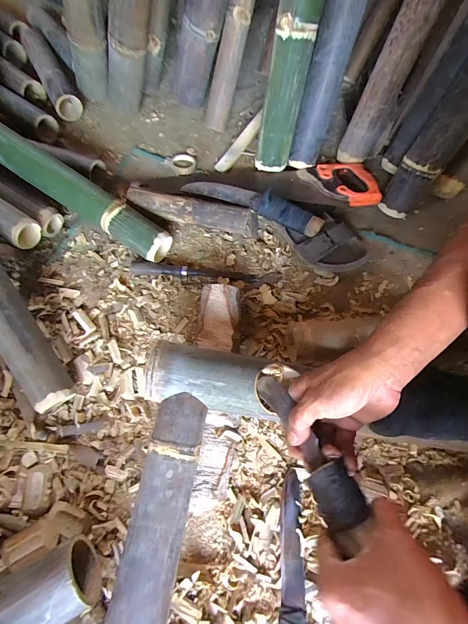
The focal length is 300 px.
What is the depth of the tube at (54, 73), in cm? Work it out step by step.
Opposite edges: (23, 23), (73, 122)
Actual span ≈ 27.2 cm
Span in the image = √((73 − 23)² + (122 − 23)²) = 111 px
Distance = focal length × actual span ÷ span in the image = 300 × 27.2 ÷ 111 = 73.5 cm
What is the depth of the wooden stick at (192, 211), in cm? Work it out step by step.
Opposite edges: (126, 198), (258, 225)
Actual span ≈ 26.8 cm
Span in the image = √((258 − 126)² + (225 − 198)²) = 135 px
Distance = focal length × actual span ÷ span in the image = 300 × 26.8 ÷ 135 = 59.6 cm
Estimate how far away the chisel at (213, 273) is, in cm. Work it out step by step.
Opposite edges: (130, 268), (279, 279)
Actual span ≈ 28.6 cm
Span in the image = √((279 − 130)² + (279 − 268)²) = 149 px
Distance = focal length × actual span ÷ span in the image = 300 × 28.6 ÷ 149 = 57.6 cm
